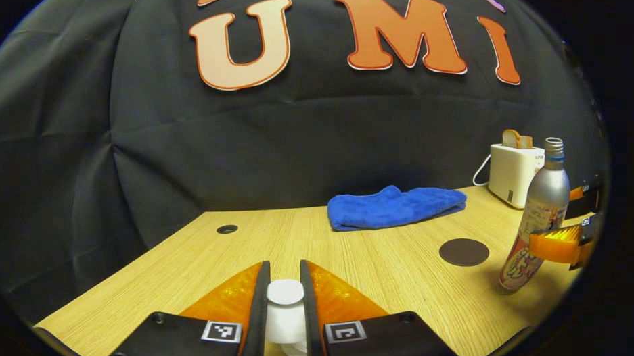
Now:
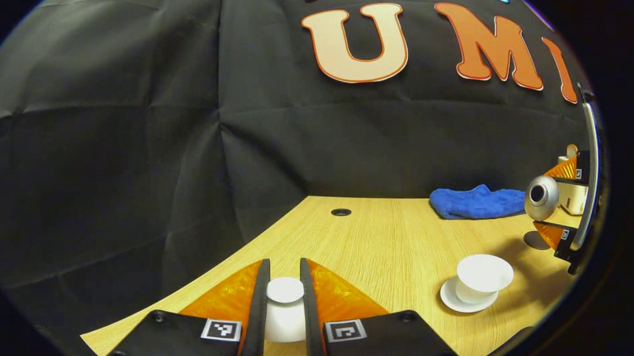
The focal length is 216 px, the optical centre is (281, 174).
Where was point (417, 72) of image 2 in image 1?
[301, 70]
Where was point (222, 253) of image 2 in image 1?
hidden
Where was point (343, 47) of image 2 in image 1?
[224, 52]
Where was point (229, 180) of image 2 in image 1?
[127, 201]
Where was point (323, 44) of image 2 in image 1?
[205, 52]
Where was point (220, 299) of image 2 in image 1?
on the gripper
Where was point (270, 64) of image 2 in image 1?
[156, 78]
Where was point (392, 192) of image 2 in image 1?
[286, 202]
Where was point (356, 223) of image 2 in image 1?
[235, 242]
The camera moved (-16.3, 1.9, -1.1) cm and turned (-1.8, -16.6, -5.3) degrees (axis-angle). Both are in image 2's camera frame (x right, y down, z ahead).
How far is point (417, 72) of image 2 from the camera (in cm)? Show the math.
Match in image 1: (301, 70)
Lens distortion: too large to triangulate
Depth ≈ 46.5 cm
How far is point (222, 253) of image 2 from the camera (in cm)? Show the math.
Match in image 1: hidden, so can't triangulate
Depth ≈ 70.9 cm
